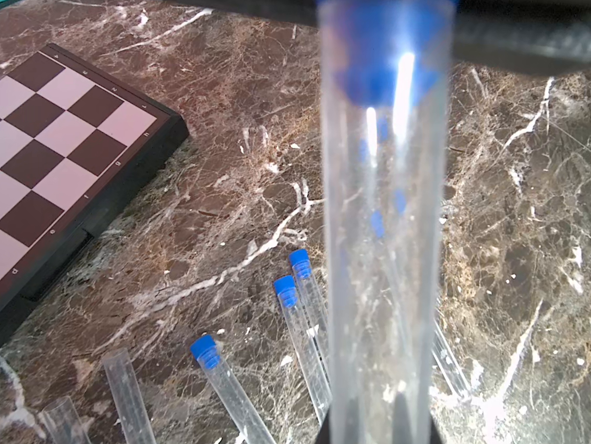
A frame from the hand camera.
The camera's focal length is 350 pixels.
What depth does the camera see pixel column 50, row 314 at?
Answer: Approx. 310 mm.
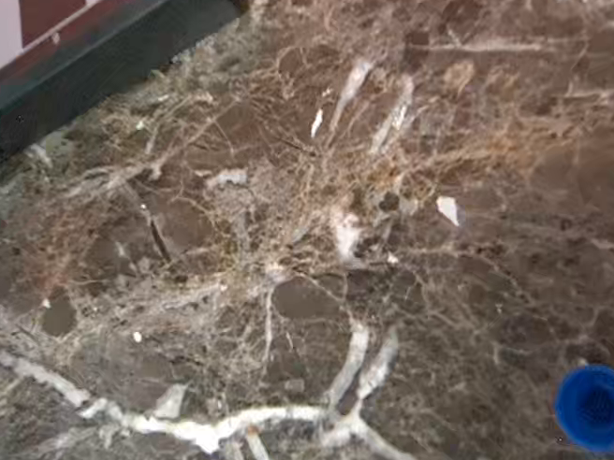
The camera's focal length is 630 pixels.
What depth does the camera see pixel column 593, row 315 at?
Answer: Approx. 153 mm.
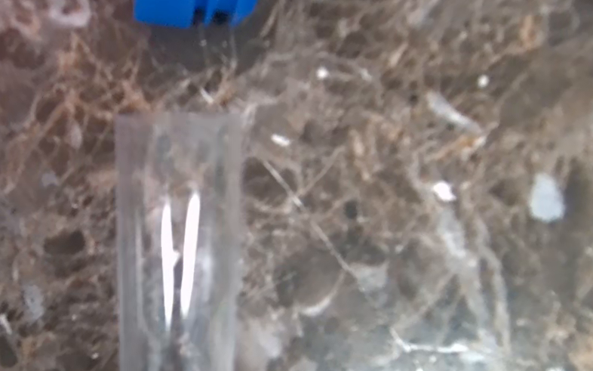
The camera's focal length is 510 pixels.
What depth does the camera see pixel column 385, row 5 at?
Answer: Approx. 104 mm.
